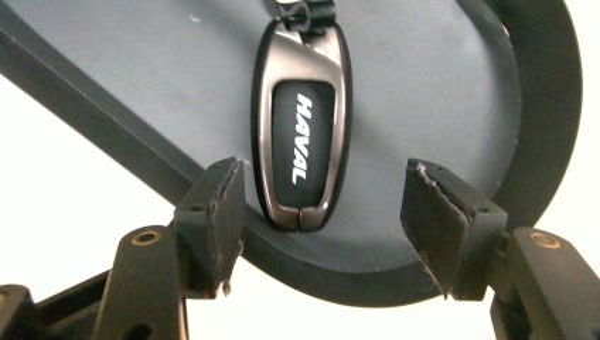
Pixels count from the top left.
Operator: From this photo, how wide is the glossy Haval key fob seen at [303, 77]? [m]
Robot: 0.039 m wide.
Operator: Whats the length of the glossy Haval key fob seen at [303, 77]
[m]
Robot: It comes to about 0.080 m.
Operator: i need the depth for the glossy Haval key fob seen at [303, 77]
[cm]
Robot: 12.1 cm from the camera.
